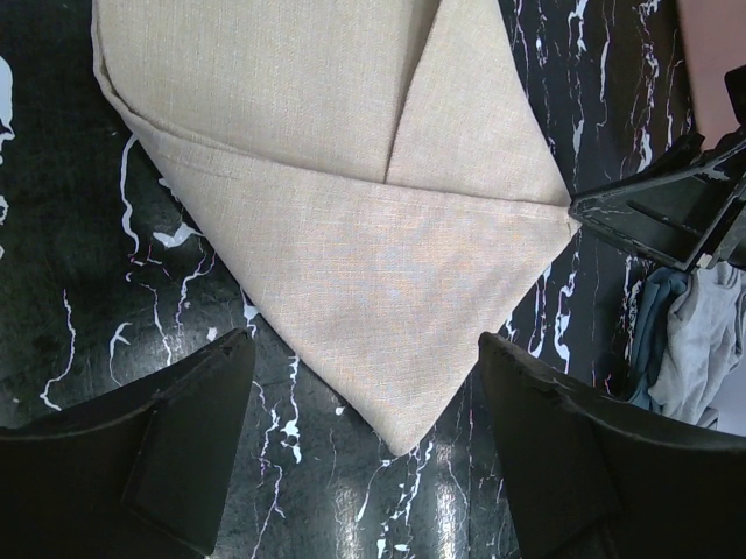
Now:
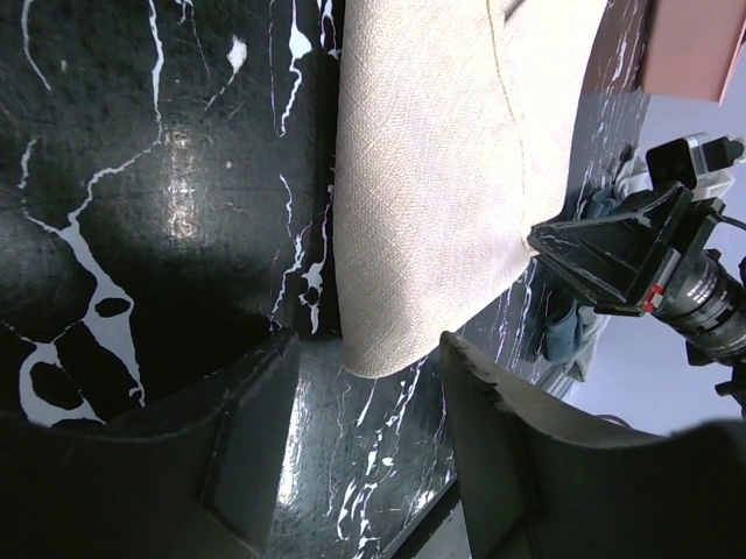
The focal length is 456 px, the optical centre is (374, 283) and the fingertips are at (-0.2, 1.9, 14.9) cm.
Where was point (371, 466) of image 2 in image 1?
[382, 551]
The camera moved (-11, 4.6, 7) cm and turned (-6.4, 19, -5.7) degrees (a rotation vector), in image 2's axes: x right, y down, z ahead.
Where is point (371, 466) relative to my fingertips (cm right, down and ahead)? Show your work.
In image 1: (382, 551)
Lens distortion: small
With the camera's turn undone = (382, 551) rotated by (6.4, -19, 5.7) degrees = (205, 491)
Disparity in x = 205 - 371 = -166 px
Pixels from centre = 205 - 374 = -169 px
Depth = (focal length * move right - pixels from centre * move ahead) / disparity = (456 * (-11) - (-169) * 7) / (-166) = (-5016 - (-1183)) / (-166) = -3833 / (-166) = 23.1 cm
Right of the camera = (x - centre x) * depth / focal length = (371 - 374) * 23.1 / 456 = -0.2 cm
Down from the camera = (y - centre y) * depth / focal length = (466 - 283) * 23.1 / 456 = 9.3 cm
From the fingertips = (right, down, depth) - fingertips = (-0.2, 9.3, 23.1) - (-0.2, 1.9, 14.9) = (0.0, 7.4, 8.2) cm
Between the fingers? no
